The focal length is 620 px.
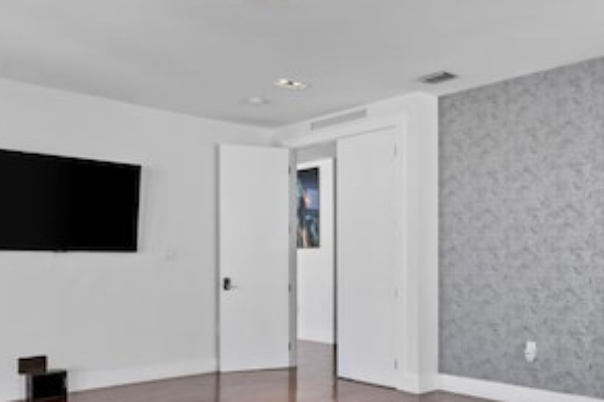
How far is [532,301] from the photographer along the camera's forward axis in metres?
5.00

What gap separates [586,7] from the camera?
3832 mm

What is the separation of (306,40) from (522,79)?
197cm

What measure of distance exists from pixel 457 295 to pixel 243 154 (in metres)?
2.81

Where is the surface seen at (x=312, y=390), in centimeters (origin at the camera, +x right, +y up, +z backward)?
(10, -176, -557)

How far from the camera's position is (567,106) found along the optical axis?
495cm

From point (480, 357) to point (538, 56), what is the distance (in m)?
2.50

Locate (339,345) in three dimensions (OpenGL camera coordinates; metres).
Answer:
(0.38, -1.49, -6.24)

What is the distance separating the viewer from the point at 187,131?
6650 millimetres

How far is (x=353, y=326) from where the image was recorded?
20.0 ft

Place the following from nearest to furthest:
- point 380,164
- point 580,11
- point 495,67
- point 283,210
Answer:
point 580,11
point 495,67
point 380,164
point 283,210

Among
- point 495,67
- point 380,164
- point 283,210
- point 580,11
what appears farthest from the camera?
point 283,210

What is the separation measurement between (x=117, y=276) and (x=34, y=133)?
4.86ft

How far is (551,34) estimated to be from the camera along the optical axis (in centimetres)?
430

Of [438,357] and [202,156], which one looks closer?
[438,357]

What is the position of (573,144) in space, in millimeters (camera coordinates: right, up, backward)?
(2112, 424, -4887)

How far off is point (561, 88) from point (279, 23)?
2367 millimetres

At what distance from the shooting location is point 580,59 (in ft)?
15.8

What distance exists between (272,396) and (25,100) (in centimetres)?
335

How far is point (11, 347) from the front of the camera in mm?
5200

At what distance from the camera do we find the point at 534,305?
4.99 metres

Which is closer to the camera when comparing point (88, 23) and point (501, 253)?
point (88, 23)

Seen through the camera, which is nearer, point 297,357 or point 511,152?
point 511,152
